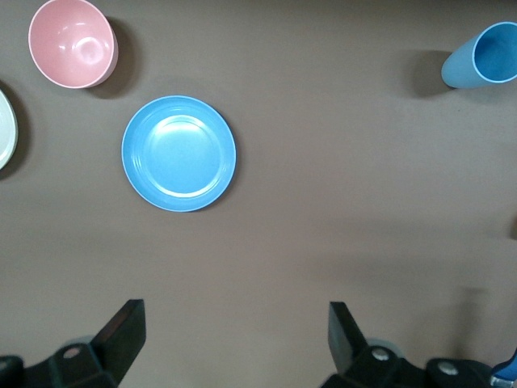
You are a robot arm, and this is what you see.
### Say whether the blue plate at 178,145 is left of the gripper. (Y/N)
Y

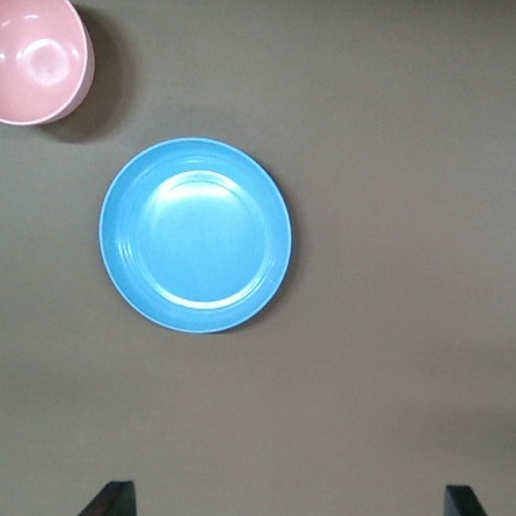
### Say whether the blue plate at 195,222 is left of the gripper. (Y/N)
Y

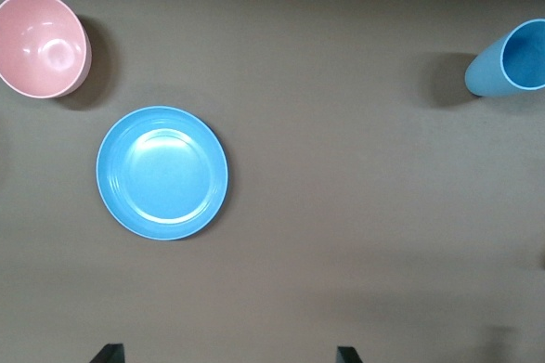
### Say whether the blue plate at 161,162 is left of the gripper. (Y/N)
Y

